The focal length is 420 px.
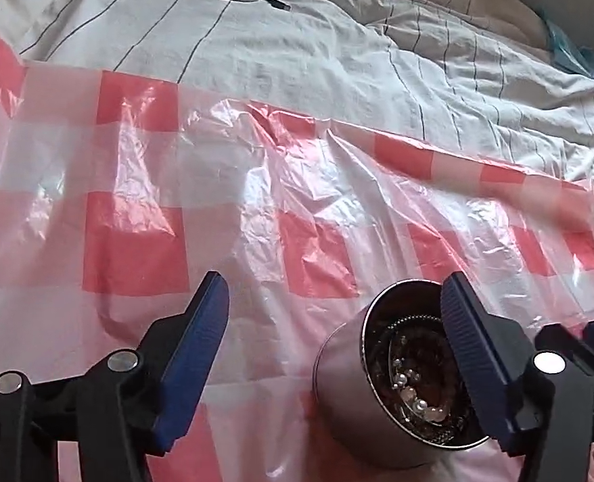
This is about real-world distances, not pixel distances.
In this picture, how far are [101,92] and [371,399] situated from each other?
0.242 m

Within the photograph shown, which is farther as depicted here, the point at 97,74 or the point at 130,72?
the point at 130,72

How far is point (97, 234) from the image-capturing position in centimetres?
19.5

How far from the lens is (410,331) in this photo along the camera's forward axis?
0.226 meters

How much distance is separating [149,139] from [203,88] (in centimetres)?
8.5

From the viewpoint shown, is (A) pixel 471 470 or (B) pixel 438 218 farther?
(B) pixel 438 218

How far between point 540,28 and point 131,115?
1000 mm

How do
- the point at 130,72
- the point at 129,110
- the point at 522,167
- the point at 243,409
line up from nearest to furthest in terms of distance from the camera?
the point at 243,409 → the point at 129,110 → the point at 130,72 → the point at 522,167

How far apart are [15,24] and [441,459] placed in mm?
427

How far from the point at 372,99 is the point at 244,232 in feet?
0.750

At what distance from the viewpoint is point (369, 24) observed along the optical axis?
579mm

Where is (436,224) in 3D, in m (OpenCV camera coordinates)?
(0.113, -0.011, 0.325)

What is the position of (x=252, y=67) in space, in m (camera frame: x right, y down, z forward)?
(-0.042, -0.151, 0.344)

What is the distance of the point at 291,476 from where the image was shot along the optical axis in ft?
0.587

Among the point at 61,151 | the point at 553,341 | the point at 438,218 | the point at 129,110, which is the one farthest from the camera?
the point at 438,218

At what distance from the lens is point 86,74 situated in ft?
0.806

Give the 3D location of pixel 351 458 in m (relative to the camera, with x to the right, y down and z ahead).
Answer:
(0.026, 0.115, 0.196)

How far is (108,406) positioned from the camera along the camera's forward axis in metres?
0.070

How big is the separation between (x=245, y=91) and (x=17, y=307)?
0.797ft

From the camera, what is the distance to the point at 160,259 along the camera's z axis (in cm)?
20.8

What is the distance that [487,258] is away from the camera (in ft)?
1.053

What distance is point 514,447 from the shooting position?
0.069 meters

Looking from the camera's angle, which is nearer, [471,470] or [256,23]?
[471,470]
